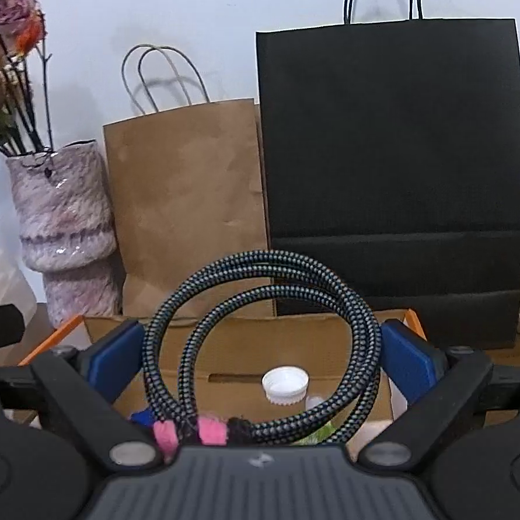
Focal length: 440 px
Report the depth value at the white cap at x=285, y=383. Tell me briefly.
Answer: The depth is 14.5 inches.
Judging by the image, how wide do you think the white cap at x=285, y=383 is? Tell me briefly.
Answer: Close to 1.5 inches.
